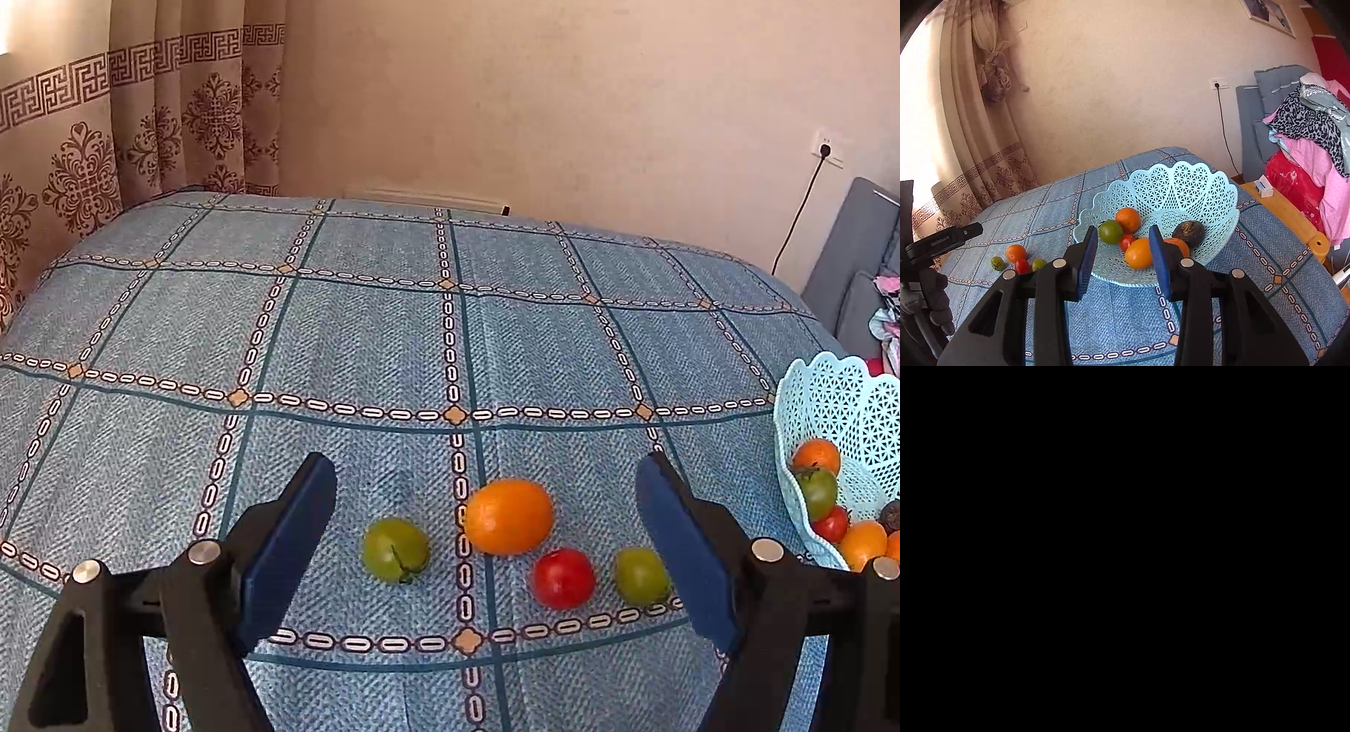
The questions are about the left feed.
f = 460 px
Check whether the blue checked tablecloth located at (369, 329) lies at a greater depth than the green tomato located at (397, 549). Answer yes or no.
yes
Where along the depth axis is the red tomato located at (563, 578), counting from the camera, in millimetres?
About 182 millimetres.
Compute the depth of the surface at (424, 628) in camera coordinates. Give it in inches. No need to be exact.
Roughly 7 inches from the viewpoint.
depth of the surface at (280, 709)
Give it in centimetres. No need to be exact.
It's 14 centimetres away.
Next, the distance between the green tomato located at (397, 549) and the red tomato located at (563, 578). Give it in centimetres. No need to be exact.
About 7 centimetres.
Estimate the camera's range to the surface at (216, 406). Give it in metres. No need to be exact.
Looks like 0.24 metres.
